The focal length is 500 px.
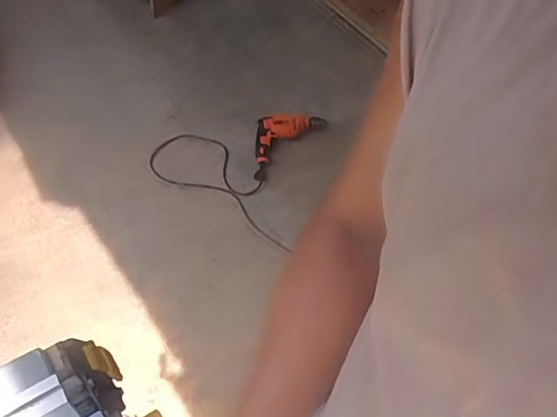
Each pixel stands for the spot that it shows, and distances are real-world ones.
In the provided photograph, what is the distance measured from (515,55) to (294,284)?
0.847ft

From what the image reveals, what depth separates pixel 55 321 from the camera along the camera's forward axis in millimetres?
1456

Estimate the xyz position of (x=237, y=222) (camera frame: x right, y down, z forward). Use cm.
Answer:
(-12.9, 4.2, 154.8)

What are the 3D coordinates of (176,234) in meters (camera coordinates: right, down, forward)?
(-0.311, 0.079, 1.520)

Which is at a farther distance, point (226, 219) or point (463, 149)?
point (226, 219)

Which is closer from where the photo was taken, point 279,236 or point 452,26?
point 452,26

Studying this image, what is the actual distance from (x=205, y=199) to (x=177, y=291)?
0.316m

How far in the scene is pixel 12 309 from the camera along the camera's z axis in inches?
57.82

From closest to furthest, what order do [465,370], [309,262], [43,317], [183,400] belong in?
[465,370]
[309,262]
[183,400]
[43,317]

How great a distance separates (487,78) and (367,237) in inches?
8.49

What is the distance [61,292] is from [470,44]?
1.504 metres

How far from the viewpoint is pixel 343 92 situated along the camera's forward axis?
184.8 cm

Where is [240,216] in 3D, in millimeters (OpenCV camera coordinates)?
(-119, 25, 1555)

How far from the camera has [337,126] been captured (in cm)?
173.8

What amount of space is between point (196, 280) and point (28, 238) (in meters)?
0.595

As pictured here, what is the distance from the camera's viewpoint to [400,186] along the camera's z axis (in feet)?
0.865

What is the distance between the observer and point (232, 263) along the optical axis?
4.831 ft

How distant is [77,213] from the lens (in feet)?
5.289

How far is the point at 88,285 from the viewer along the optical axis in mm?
1480

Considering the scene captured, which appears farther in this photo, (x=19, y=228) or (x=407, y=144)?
(x=19, y=228)

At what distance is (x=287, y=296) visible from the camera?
0.415 metres

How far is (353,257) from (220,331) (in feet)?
3.446

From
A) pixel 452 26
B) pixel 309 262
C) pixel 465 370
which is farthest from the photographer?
pixel 309 262
